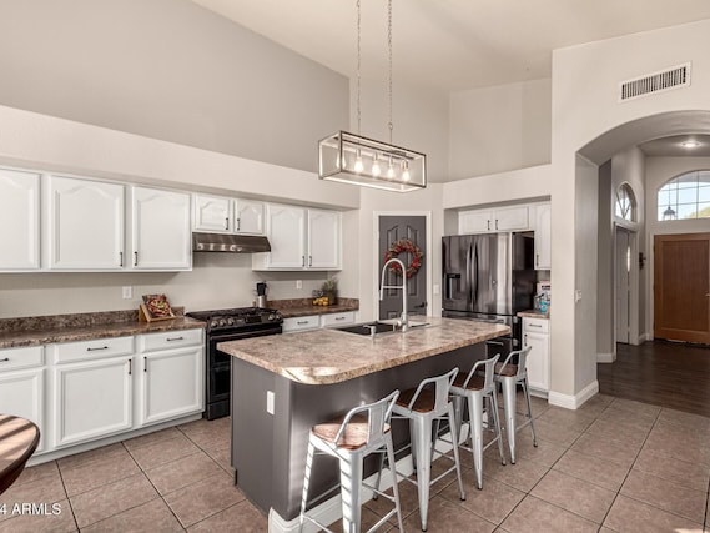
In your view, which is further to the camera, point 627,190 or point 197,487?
point 627,190

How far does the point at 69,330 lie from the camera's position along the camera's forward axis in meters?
3.39

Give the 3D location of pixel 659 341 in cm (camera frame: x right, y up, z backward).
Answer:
(560, -138, -732)

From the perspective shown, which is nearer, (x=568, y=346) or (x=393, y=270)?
(x=568, y=346)

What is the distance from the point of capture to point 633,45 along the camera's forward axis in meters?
3.60

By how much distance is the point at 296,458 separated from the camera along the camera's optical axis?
2153mm

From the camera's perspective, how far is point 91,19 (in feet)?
11.6

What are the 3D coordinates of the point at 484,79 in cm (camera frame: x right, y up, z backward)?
(165, 237, -513)

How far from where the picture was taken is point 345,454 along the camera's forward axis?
190 cm

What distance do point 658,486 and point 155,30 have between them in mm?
5401

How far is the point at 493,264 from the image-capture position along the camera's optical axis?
4598 mm

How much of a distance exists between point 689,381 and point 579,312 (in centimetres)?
209

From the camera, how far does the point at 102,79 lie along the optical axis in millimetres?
3618

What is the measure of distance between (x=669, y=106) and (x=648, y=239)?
5.04 metres

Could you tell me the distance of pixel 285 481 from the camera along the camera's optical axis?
2.16 metres

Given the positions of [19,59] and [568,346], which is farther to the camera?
[568,346]

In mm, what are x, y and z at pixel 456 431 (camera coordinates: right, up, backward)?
(683, -1108, -2739)

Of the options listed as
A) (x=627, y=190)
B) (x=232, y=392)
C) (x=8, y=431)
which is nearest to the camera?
(x=8, y=431)

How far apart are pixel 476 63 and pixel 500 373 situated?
3566mm

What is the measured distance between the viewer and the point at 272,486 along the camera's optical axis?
90.5 inches

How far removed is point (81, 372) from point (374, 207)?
11.4 feet

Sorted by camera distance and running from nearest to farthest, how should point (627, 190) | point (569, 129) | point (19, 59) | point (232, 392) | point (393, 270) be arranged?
point (232, 392), point (19, 59), point (569, 129), point (393, 270), point (627, 190)

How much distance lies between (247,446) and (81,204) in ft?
7.68
